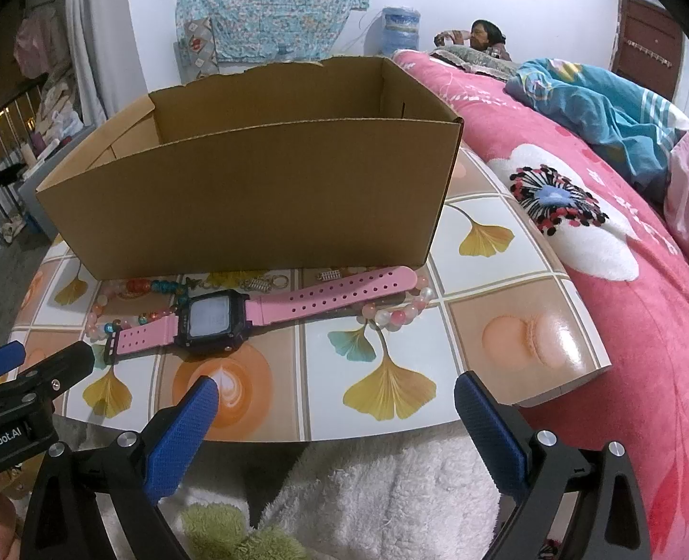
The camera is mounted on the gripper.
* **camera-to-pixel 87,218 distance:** 15.1 cm.
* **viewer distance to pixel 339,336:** 18.0 cm.
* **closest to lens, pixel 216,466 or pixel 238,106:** Pixel 216,466.
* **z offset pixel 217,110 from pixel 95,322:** 12.3 cm.
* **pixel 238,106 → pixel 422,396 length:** 36.8 cm.
